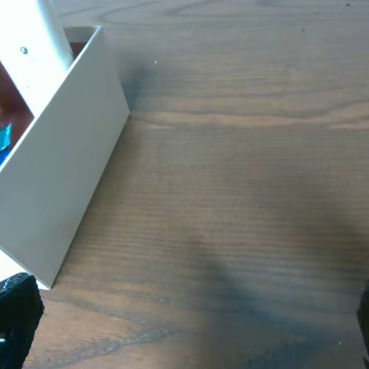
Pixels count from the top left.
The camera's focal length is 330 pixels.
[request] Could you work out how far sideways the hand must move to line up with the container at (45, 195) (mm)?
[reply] Maybe 99 millimetres to the left.
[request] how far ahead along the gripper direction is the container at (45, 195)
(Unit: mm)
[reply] Around 122 millimetres to go.
